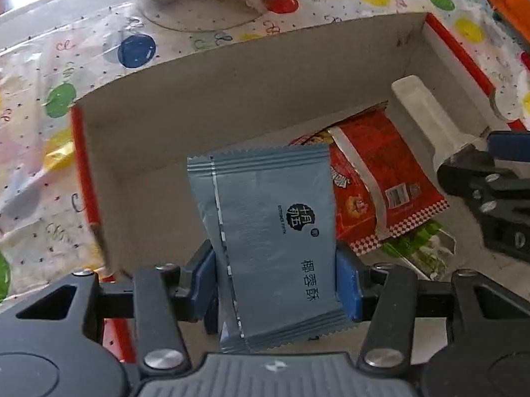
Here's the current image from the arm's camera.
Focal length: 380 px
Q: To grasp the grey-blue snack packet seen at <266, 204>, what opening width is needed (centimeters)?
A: I'd put it at 4.6 centimeters.
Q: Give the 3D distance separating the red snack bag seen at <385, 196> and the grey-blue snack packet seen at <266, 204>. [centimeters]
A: 13.7 centimeters or so.
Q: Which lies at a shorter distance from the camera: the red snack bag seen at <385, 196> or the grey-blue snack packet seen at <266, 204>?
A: It looks like the grey-blue snack packet is nearer.
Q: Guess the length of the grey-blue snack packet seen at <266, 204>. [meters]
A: I'd put the grey-blue snack packet seen at <266, 204> at 0.080 meters.
